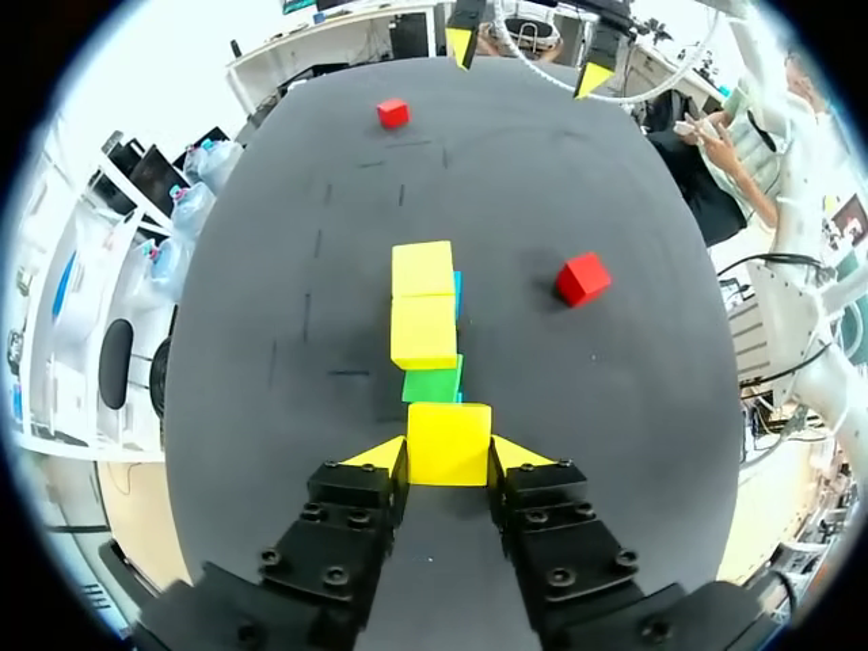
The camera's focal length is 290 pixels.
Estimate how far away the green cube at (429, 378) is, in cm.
16.1
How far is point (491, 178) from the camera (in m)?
0.270
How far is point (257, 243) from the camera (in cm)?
26.0
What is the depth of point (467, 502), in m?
0.185
